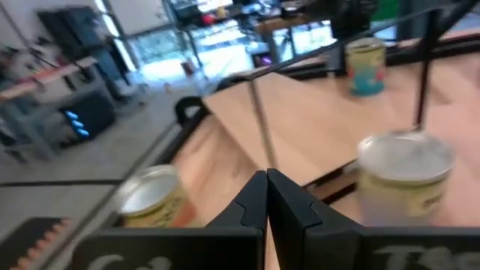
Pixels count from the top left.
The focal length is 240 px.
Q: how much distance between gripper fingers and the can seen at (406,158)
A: 153mm from the fingertips.
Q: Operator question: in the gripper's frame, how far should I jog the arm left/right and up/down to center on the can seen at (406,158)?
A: It's 124mm to the right and 29mm down in the gripper's frame.
